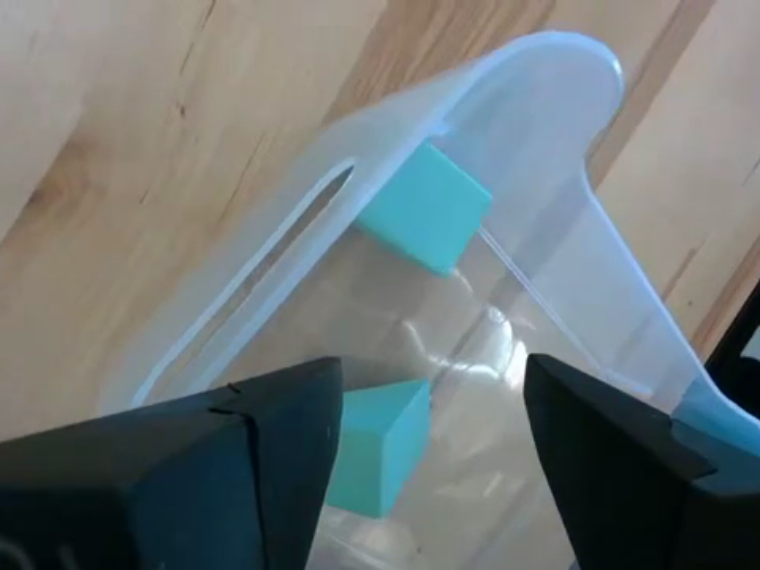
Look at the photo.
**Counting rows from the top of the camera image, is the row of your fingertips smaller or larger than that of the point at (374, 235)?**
larger

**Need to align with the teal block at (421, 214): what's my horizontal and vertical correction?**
left: 0.0 inches / up: 1.1 inches

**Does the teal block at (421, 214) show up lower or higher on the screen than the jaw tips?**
higher

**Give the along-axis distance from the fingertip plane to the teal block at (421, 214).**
1.5 inches

